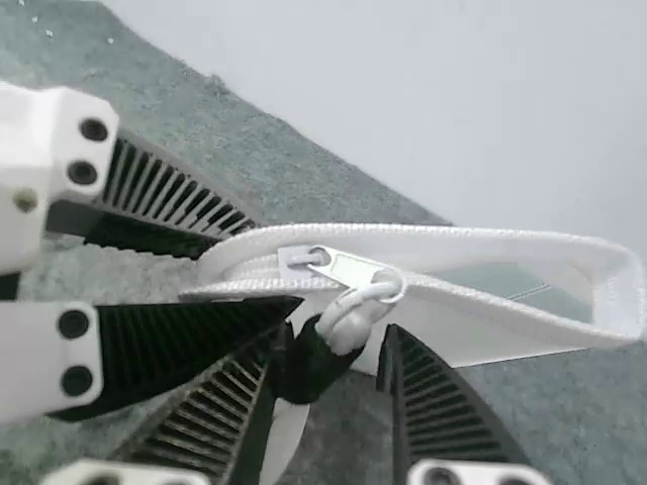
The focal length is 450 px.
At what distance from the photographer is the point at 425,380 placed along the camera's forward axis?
4.01 inches

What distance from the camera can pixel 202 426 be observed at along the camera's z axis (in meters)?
0.086

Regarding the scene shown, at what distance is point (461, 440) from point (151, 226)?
94 millimetres

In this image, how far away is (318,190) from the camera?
0.417 m

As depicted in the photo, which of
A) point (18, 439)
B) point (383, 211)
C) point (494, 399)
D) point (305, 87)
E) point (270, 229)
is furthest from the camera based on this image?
point (305, 87)

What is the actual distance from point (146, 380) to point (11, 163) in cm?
5.6

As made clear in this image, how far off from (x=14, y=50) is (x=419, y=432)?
0.580m

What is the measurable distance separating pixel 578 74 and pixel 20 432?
450mm

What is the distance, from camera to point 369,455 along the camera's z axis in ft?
0.845

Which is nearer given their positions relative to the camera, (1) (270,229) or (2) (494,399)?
(1) (270,229)

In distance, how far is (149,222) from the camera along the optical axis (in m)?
0.124

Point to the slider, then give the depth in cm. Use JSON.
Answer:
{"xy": [303, 260], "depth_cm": 14.3}

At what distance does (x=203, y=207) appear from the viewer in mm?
138

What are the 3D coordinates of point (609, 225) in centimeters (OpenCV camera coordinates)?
(24.7, -1.5, 41.1)

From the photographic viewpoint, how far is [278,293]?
0.144 meters

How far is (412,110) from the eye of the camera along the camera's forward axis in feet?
1.527

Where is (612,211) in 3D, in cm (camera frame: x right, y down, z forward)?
(24.6, -2.8, 40.5)

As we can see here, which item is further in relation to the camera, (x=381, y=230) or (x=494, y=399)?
(x=494, y=399)
